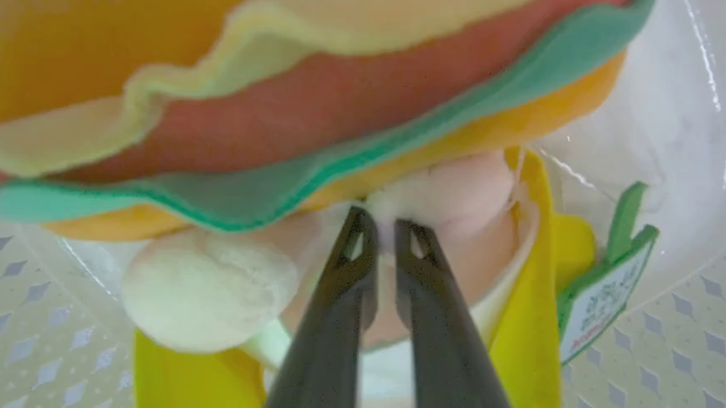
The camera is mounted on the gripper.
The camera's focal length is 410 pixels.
1. When you look at this photo, can you tell me which of the two, the surface at 658,183 or the surface at 695,64, is positioned farther away from the camera that took it?
The surface at 658,183.
2. Estimate the camera's range to the surface at 635,58.
12.2 cm.
3. depth from camera for the surface at 31,401
14.5 cm.
4. For the surface at 16,244 and the surface at 677,177, which is farther from the camera?
The surface at 16,244.
5. does the surface at 613,159 sit further than 6 cm away from the lens
(yes/no)
Yes.
6. Based on this photo, what's the distance between the surface at 677,177 and the surface at 635,58?
4.6 cm.
7. What's the distance between the surface at 613,159 and the surface at 16,244?
21.8 cm.
